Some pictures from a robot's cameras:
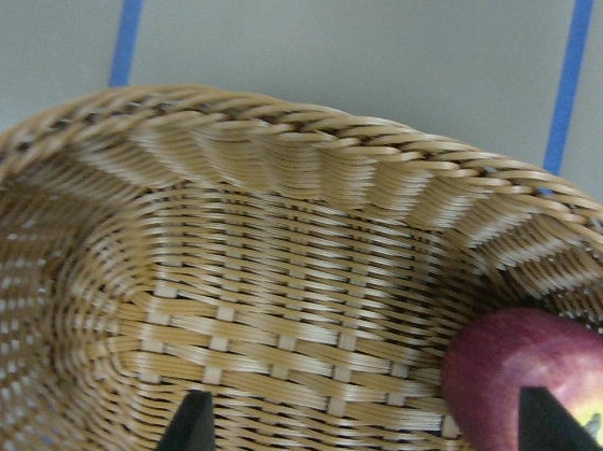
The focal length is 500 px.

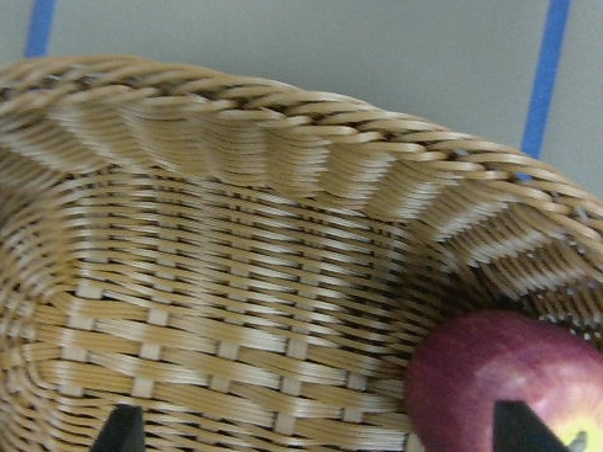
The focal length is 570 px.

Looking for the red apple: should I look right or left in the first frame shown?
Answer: Right.
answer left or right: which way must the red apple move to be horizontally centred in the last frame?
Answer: Left.
